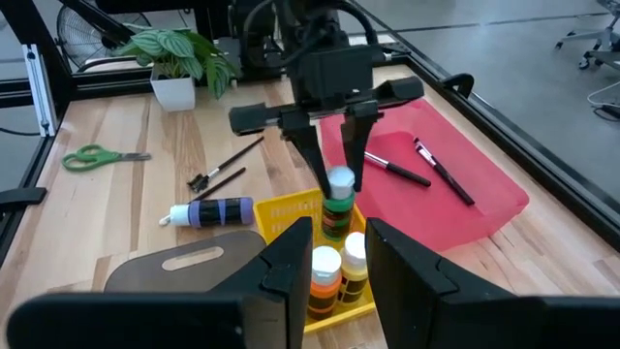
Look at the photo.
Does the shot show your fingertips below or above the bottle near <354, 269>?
Above.

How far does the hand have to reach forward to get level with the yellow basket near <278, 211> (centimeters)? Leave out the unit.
24.1

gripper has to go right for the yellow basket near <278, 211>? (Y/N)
N.

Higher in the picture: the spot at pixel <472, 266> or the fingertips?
The fingertips.

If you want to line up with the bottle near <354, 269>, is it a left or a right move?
right

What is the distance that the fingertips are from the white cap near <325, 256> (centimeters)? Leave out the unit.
16.4

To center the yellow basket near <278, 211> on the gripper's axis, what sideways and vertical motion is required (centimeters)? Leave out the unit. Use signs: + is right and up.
(-4.9, -11.7)

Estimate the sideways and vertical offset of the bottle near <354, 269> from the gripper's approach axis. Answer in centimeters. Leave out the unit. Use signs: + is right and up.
(2.8, -12.2)

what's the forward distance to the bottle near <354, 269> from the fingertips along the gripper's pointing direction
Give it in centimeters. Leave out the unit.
13.7

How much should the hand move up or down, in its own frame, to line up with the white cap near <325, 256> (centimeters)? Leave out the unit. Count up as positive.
-10.2

